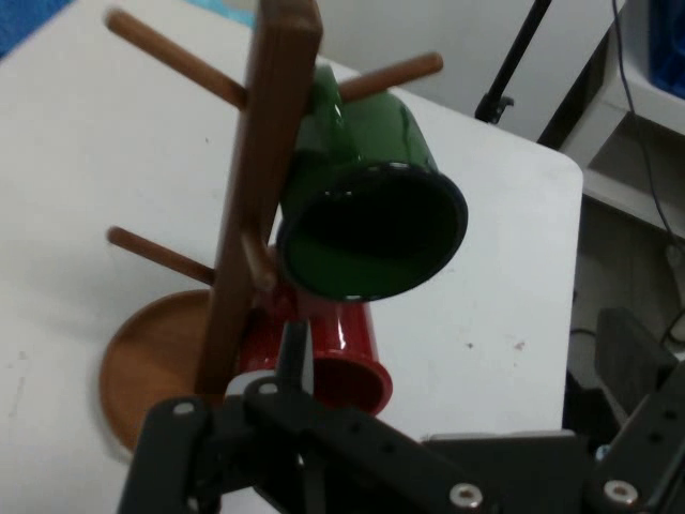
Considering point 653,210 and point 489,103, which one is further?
point 653,210

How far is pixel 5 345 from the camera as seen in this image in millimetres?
451

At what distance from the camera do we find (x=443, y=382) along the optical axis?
51.3cm

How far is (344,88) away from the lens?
279mm

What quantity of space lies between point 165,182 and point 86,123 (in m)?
0.096

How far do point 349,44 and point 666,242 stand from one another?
86.1 centimetres

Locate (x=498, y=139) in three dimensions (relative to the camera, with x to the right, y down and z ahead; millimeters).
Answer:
(175, -132, 735)

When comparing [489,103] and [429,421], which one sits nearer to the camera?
[429,421]

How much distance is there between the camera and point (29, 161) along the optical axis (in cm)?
55.2

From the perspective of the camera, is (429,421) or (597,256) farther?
(597,256)

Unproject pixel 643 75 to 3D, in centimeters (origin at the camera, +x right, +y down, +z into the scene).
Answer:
(51.0, -30.7, 111.0)

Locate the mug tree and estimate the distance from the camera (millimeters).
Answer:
[258,214], 313 millimeters

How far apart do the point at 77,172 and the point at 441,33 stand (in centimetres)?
76.9

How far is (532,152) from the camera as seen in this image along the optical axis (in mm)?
736

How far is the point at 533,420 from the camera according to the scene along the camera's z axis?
1.678ft

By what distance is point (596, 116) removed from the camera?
1142 millimetres

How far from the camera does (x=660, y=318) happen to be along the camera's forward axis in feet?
4.408

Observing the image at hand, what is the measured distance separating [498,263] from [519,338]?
8.2cm
